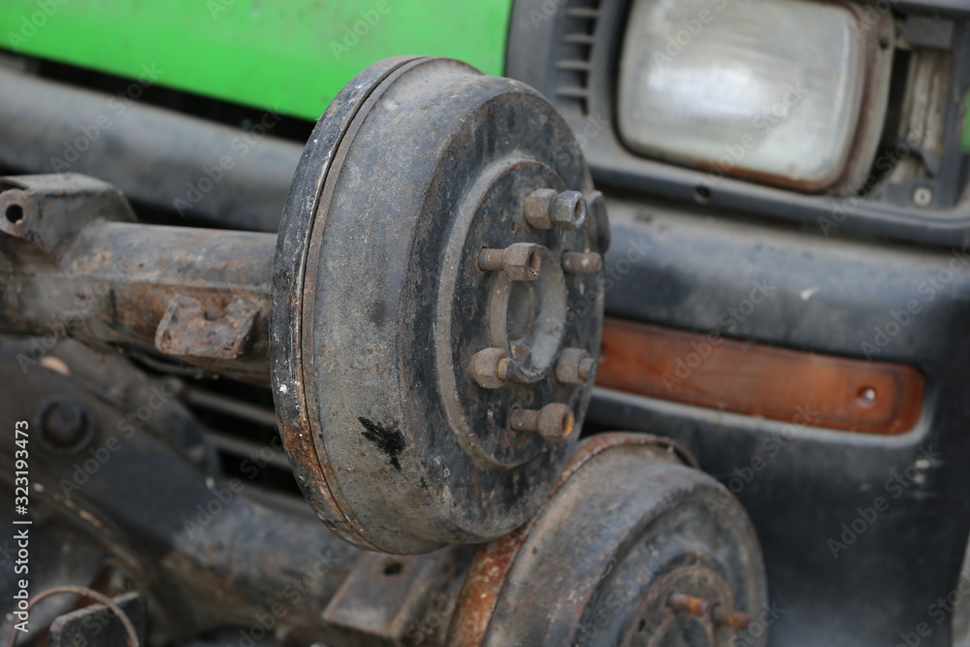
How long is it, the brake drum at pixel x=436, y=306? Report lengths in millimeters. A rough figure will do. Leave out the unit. 259
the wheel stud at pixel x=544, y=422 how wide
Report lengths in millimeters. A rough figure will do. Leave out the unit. 19
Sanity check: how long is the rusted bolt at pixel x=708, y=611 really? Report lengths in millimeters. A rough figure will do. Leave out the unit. 53
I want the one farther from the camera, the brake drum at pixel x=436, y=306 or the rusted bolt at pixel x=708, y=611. rusted bolt
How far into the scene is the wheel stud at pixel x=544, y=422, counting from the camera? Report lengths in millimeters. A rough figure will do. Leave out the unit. 847
